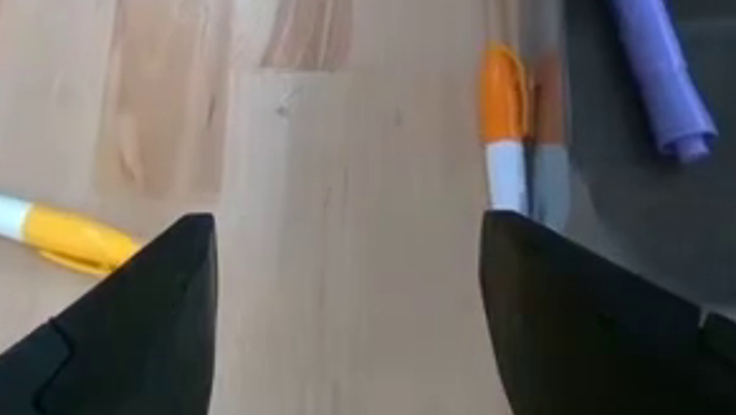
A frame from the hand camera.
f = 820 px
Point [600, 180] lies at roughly 28.1 cm from the camera.
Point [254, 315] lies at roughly 25.9 cm from the camera.
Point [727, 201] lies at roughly 28.2 cm from the camera.
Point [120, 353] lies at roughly 7.0 cm from the camera.
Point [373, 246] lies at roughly 26.9 cm from the camera.
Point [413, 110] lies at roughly 28.6 cm from the camera.
